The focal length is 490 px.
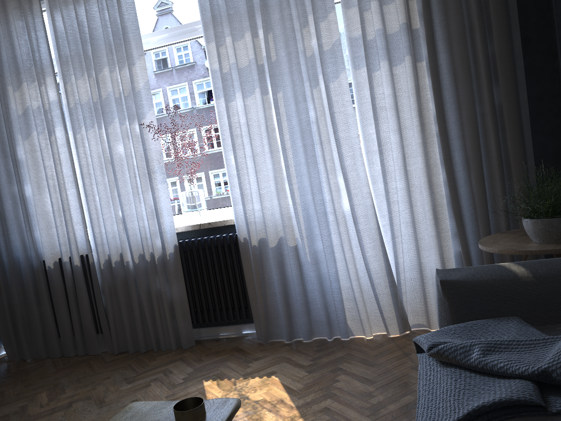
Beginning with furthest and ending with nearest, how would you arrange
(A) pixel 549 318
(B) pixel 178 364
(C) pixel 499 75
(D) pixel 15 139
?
(D) pixel 15 139 → (B) pixel 178 364 → (C) pixel 499 75 → (A) pixel 549 318

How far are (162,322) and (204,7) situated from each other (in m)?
2.11

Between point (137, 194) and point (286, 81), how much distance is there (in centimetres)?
125

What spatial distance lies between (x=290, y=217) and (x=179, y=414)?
2038mm

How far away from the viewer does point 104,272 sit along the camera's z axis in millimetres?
3422

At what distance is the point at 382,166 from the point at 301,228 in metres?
0.62

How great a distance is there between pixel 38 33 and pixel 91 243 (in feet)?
4.96

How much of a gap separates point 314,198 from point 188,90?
134 centimetres

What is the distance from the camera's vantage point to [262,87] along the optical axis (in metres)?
3.00

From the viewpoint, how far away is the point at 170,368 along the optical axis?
9.97ft

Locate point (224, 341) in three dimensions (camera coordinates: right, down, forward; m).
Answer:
(-0.39, 0.86, 3.39)

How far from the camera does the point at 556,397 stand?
1.16 metres

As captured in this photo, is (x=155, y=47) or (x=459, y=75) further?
(x=155, y=47)

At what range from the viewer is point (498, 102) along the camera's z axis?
2.76 meters

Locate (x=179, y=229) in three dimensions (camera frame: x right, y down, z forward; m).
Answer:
(-0.71, 0.08, 3.43)

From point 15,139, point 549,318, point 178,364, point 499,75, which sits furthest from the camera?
point 15,139

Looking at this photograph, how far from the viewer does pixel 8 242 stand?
12.0 feet

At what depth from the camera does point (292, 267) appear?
309 centimetres

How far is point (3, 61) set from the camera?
11.5 feet

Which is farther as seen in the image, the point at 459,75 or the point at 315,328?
the point at 315,328

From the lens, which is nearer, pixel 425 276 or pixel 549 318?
pixel 549 318

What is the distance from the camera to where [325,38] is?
2877 millimetres

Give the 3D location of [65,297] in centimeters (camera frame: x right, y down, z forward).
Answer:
(-159, 59, 360)
